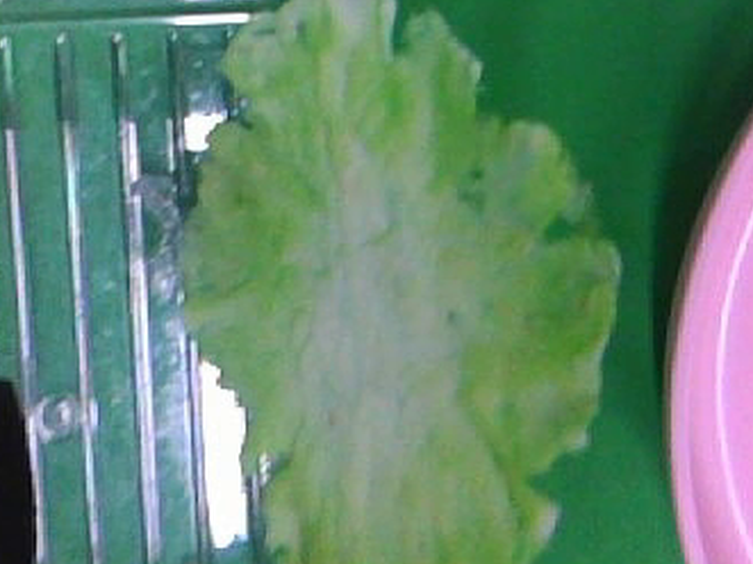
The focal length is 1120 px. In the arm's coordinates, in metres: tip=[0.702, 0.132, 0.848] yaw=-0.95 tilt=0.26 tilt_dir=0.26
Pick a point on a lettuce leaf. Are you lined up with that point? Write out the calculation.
Lettuce leaf: pixel (401, 269)
Going straight down, the gripper lands at: (439, 347)
Error right in the image ≈ -0.005 m
Error up in the image ≈ 0.008 m
Image right, in the arm's axes = (cos(yaw), sin(yaw)) = (cos(-0.95), sin(-0.95)) = (0.582, -0.813)
Image up, in the arm's axes = (-sin(yaw), cos(yaw)) = (0.813, 0.582)
Move = error right × image right + error up × image up = -0.005 × (0.582, -0.813) + 0.008 × (0.813, 0.582) = (0.004, 0.009) m
Goal = tip + move = (0.702, 0.132) + (0.004, 0.009) = (0.706, 0.141) m
Length of the move = √(0.004² + 0.009²) = 0.010 m
Lined up (within 0.02 m)? 0.010 < 0.02, so yes
